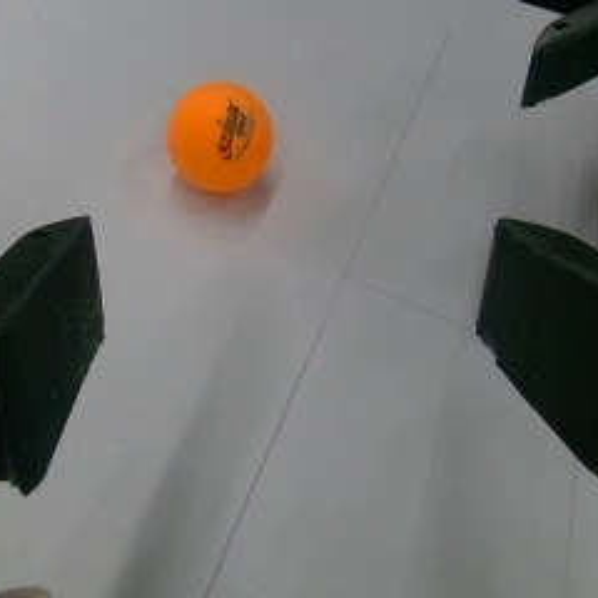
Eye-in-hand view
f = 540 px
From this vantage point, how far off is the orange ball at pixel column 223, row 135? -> around 18.5 cm
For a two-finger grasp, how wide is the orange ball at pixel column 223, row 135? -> around 3.8 cm
